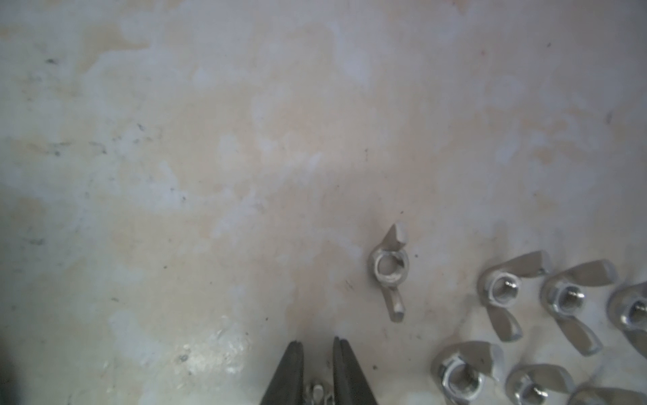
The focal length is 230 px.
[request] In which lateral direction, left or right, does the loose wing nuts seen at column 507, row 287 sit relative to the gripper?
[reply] Confirmed: right.
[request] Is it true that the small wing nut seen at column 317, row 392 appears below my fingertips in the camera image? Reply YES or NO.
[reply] YES.
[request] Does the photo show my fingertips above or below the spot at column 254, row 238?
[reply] In the photo, the fingertips are below the spot at column 254, row 238.
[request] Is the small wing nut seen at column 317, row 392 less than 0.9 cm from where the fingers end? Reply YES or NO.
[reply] NO.
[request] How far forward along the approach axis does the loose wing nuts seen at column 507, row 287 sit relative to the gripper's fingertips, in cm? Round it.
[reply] Approx. 1 cm.
